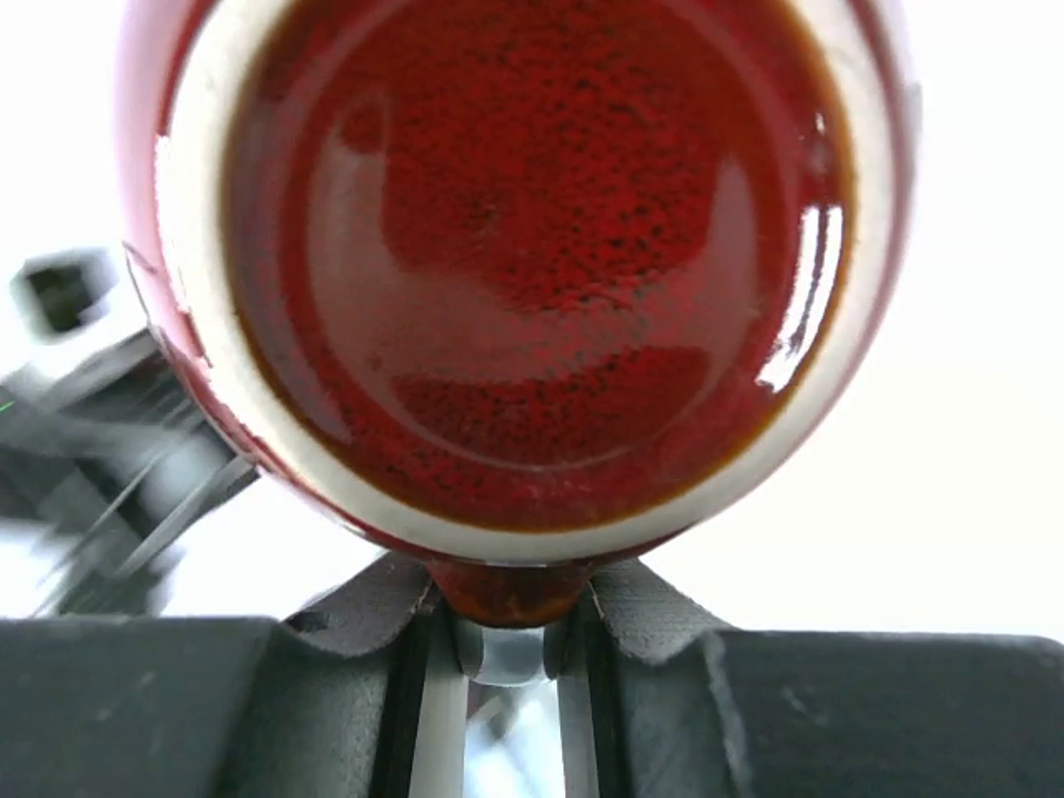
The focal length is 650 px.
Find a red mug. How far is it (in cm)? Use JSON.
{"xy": [519, 275], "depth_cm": 7.3}
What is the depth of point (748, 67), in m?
0.068
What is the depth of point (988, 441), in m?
0.251
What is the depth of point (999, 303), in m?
0.253
